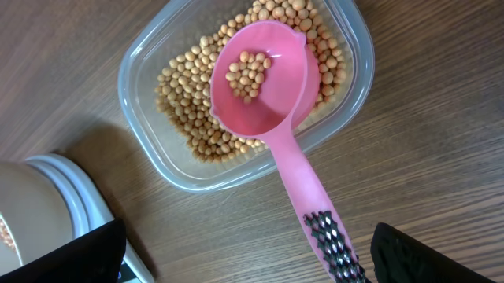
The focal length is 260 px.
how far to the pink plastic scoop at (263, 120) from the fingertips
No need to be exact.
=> About 10 cm
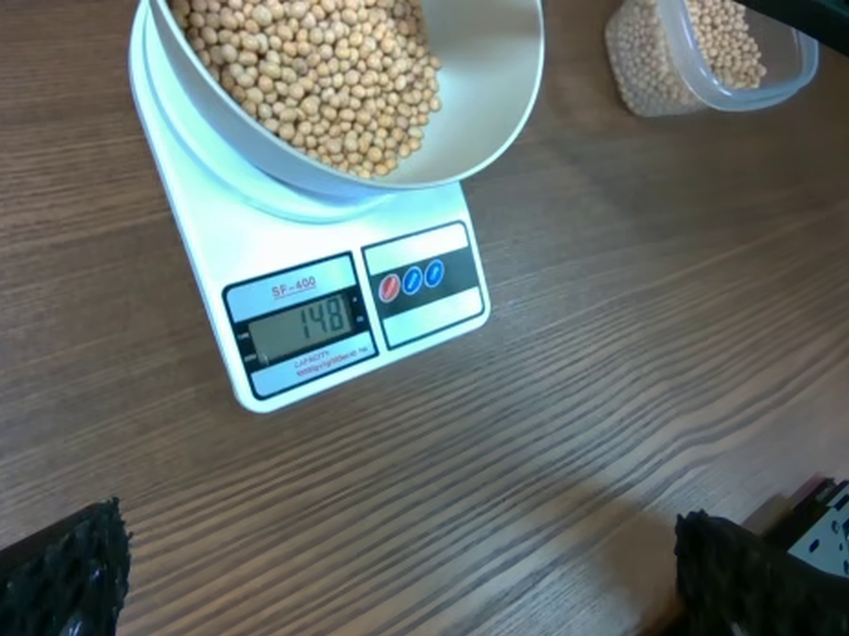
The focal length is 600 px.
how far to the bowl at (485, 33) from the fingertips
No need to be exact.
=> About 26 cm
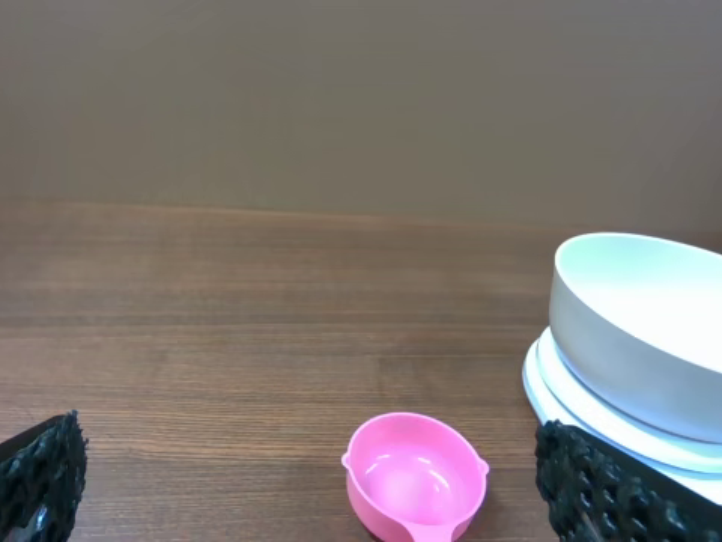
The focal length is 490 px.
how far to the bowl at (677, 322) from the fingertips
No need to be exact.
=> About 38 cm
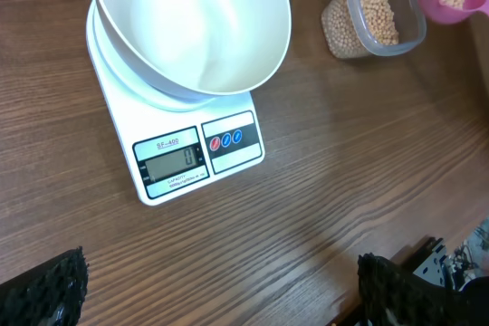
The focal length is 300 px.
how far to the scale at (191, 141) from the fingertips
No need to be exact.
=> About 21 cm
